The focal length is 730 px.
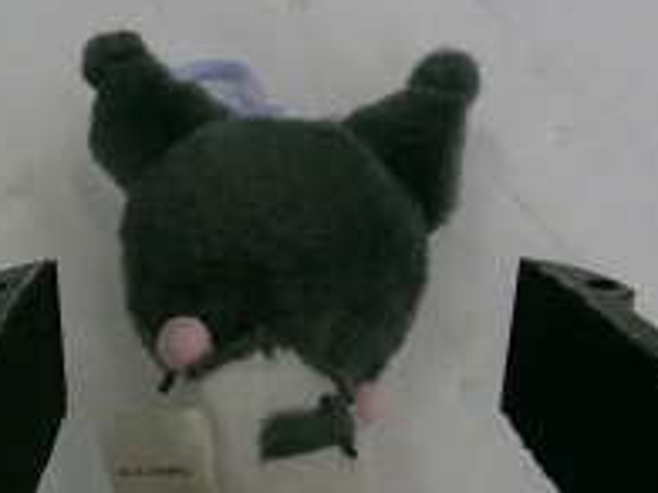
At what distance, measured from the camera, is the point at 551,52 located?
0.214 m

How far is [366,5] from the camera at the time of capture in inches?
8.61

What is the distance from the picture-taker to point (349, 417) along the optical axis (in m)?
0.122

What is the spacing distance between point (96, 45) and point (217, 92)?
44mm

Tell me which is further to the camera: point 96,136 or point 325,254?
point 96,136

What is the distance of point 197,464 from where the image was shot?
10.5 cm

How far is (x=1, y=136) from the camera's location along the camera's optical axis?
0.638 ft

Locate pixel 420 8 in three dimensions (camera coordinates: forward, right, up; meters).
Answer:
(0.219, 0.025, 0.067)

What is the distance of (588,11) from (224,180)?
0.445 ft

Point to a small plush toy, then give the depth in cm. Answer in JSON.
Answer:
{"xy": [261, 305], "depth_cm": 12.6}

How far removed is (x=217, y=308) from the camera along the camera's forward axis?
0.409ft

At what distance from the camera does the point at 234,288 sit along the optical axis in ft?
0.412

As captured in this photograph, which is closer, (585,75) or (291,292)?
(291,292)

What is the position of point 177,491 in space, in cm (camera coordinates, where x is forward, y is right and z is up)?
(10.6, -2.3, -3.7)

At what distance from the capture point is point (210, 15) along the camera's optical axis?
0.215 metres

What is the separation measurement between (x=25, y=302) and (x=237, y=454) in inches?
1.64

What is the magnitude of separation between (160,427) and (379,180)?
6.4 centimetres

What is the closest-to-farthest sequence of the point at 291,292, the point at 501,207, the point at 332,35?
the point at 291,292
the point at 501,207
the point at 332,35
